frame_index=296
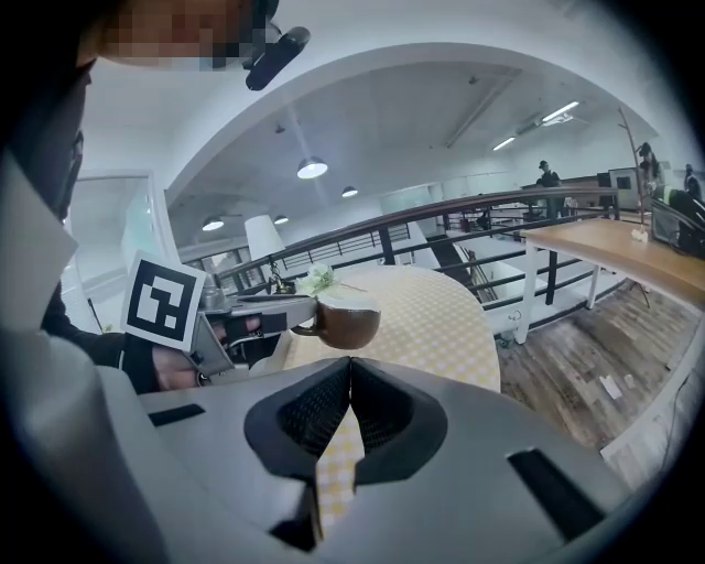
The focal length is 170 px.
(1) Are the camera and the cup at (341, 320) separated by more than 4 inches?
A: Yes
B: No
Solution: A
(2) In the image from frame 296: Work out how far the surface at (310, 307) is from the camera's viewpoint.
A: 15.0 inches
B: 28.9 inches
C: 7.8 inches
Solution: C
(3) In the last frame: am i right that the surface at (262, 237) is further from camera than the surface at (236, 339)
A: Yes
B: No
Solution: A
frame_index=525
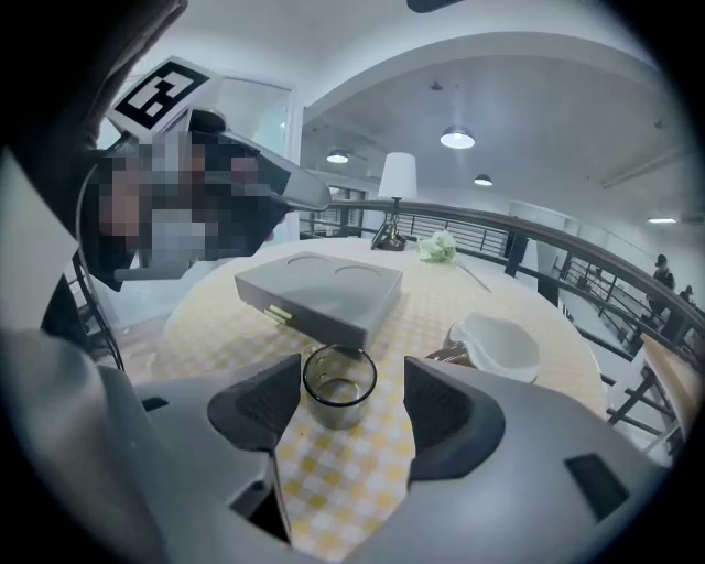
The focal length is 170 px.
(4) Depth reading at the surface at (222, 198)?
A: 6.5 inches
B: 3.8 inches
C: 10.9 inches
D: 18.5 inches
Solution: B
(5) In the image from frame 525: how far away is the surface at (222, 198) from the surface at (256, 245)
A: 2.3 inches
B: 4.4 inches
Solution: A
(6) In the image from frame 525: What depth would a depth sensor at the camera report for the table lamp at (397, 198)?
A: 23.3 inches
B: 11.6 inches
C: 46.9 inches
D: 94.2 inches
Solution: A
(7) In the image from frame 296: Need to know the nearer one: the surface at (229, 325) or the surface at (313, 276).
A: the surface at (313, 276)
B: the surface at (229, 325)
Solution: B
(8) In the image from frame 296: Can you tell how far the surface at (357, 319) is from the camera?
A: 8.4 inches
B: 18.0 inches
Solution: A
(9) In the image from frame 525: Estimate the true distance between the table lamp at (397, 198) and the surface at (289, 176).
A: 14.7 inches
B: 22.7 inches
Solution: B
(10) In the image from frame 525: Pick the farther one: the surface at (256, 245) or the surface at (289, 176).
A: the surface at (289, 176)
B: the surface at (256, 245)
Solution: B
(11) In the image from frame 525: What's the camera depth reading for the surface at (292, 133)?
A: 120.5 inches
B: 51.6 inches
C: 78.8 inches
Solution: B
